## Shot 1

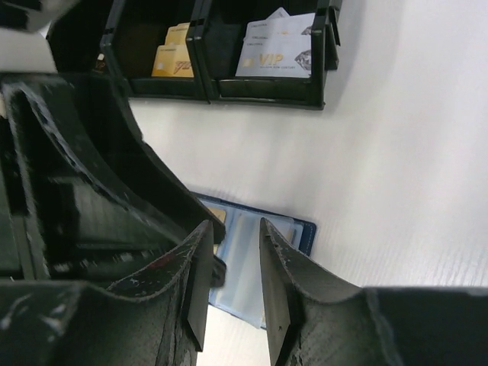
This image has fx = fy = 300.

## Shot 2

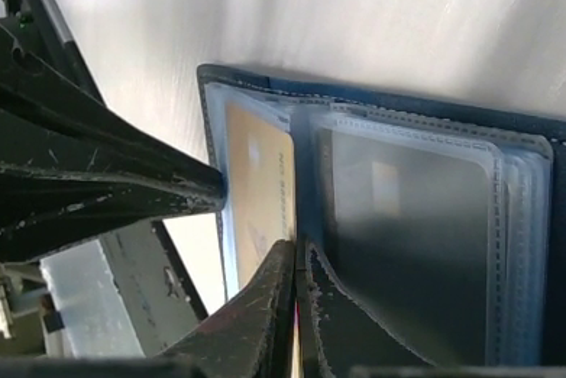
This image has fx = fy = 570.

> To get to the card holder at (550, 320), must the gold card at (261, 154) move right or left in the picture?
right
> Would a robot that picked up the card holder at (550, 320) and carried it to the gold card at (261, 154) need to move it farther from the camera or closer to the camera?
farther
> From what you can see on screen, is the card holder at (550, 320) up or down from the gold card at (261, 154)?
down
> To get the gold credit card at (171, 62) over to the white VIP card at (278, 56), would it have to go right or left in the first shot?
right
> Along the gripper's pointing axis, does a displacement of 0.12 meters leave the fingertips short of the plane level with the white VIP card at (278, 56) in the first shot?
yes
